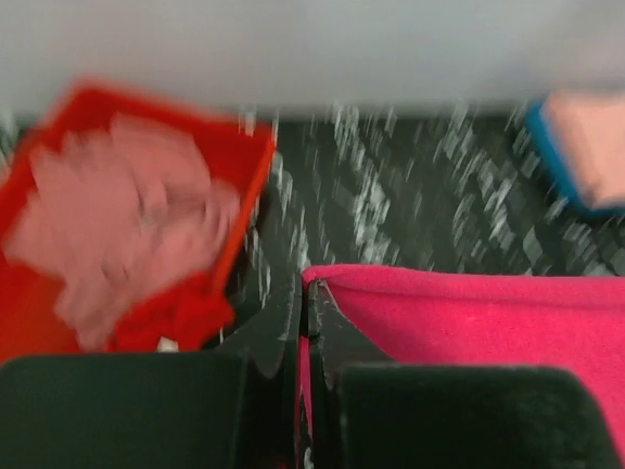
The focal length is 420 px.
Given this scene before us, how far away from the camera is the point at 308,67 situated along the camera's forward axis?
634mm

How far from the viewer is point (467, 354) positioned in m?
0.172

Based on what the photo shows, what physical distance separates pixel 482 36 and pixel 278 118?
33.8 centimetres

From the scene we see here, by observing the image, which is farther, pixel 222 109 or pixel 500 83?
pixel 500 83

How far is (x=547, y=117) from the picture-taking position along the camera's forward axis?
737mm

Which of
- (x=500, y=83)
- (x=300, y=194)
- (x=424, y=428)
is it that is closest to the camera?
(x=424, y=428)

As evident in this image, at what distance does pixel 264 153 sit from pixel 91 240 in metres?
0.236

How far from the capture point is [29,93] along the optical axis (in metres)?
0.592

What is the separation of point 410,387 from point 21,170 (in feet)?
1.975

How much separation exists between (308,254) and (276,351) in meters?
0.505

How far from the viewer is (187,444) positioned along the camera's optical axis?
1.18 inches

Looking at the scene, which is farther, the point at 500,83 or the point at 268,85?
the point at 500,83

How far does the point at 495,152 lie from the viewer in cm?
73.4

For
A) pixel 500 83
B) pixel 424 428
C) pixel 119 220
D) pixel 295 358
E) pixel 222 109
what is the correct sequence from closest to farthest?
pixel 424 428 < pixel 295 358 < pixel 119 220 < pixel 222 109 < pixel 500 83

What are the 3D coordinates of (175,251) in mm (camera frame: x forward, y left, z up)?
(466, 152, -19)

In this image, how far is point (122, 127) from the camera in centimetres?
60.9

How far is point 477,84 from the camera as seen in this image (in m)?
0.725

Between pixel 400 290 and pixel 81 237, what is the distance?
455 mm

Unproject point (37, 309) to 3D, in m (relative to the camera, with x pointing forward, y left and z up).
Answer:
(0.497, 0.327, -0.090)

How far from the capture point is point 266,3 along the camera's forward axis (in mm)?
531

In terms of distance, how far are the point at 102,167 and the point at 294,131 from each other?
0.966 feet

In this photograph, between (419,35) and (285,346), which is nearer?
(285,346)

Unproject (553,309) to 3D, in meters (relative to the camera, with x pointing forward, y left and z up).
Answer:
(0.183, -0.105, -0.033)
